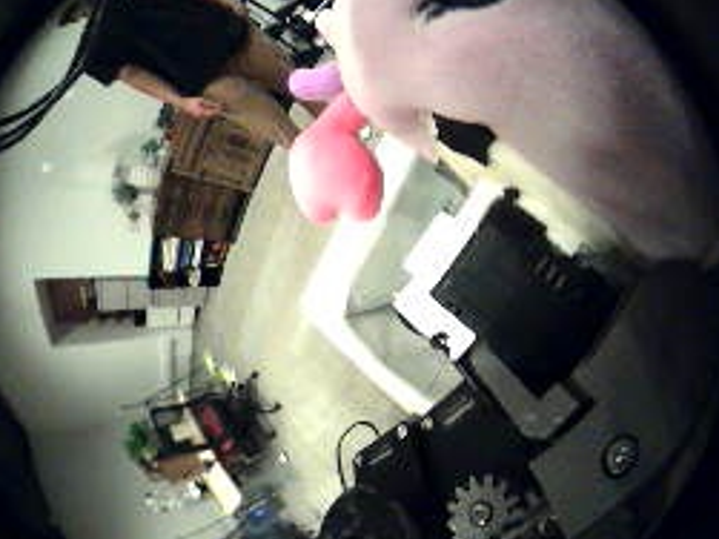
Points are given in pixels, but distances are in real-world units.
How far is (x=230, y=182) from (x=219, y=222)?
41.2cm

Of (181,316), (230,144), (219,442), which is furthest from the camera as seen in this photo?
(181,316)

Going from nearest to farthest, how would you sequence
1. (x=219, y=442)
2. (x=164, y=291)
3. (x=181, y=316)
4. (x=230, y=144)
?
(x=219, y=442) → (x=230, y=144) → (x=164, y=291) → (x=181, y=316)

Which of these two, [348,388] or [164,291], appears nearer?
[348,388]

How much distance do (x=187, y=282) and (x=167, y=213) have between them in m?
0.936

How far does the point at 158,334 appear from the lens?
7.099ft

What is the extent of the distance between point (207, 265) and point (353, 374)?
79.37 inches

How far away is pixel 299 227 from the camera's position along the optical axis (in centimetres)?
154.9

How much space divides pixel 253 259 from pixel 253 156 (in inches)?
38.20

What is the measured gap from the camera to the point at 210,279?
2.185 m

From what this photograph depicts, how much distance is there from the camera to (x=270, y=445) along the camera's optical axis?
1.752 meters

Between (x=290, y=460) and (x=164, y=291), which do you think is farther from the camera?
(x=164, y=291)

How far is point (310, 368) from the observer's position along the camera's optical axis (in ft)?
4.792

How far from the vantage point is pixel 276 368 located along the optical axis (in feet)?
5.459

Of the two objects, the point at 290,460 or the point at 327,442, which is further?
the point at 290,460

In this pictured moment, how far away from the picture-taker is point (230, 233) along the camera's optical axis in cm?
193.1

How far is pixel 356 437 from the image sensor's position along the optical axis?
1283 millimetres

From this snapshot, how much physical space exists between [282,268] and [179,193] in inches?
43.96

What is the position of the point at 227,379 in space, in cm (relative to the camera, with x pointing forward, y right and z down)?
(215.0, -161.0, 136.7)

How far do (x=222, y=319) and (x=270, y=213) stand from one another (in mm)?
1485

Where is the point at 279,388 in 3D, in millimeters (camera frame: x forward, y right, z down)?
(1645, -692, 1053)

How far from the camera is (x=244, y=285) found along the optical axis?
1938 millimetres

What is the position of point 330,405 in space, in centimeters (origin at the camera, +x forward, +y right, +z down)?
(135.9, -18.8, 97.8)
